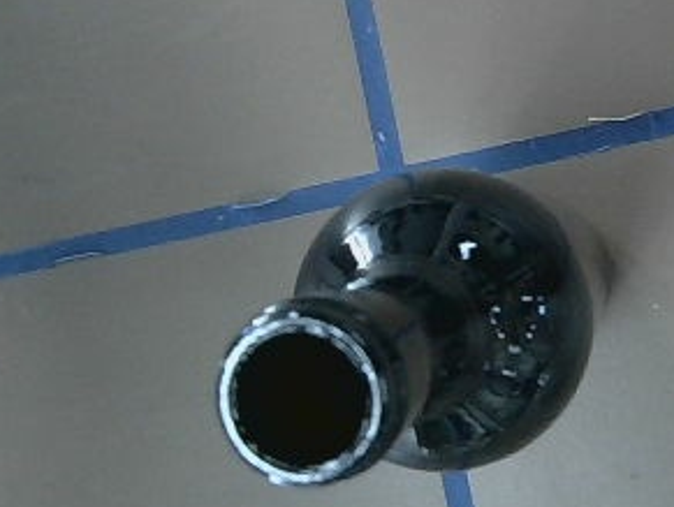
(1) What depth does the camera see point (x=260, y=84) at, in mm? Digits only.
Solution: 420
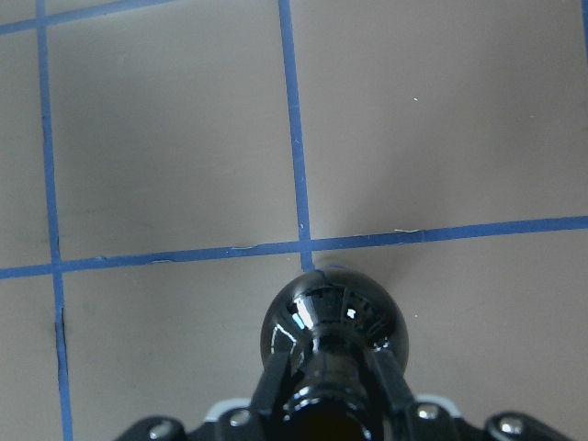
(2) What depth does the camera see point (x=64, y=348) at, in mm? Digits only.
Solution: 401
